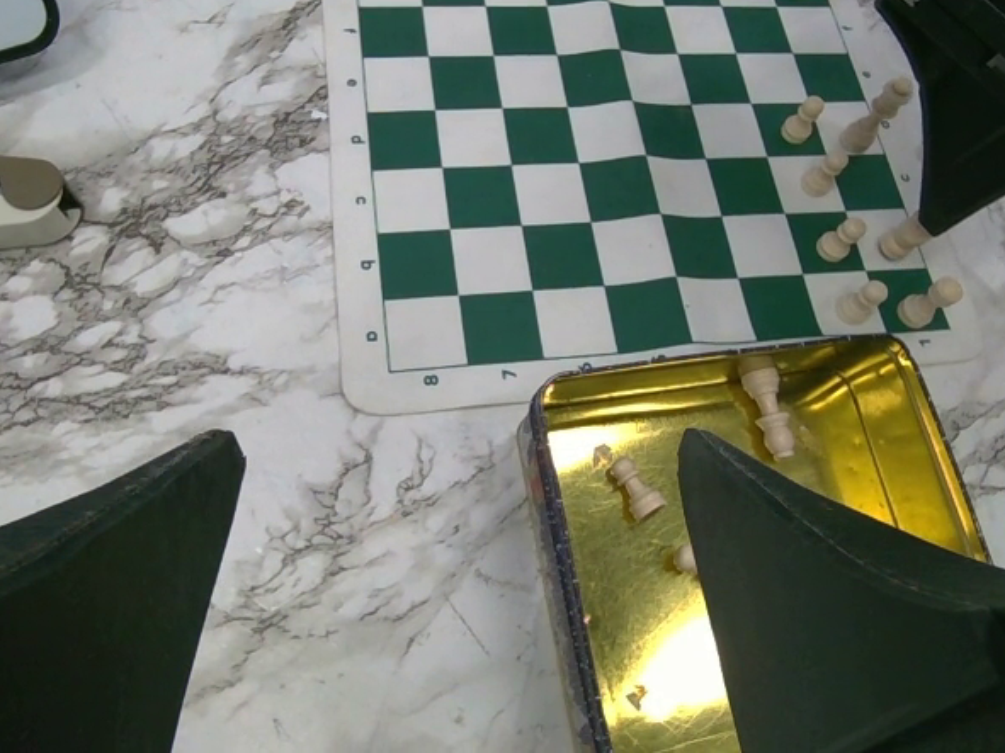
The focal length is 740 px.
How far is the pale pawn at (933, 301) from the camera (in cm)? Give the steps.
True size ≈ 3.2 cm
Edges: (902, 319), (961, 286)
Apparent size = √((961 - 902)² + (319 - 286)²) = 68 px
Depth = focal length · true size / apparent size = 740 · 3.2 / 68 = 34.8 cm
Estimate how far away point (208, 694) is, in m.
0.290
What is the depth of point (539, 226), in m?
0.382
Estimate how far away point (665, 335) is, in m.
0.364
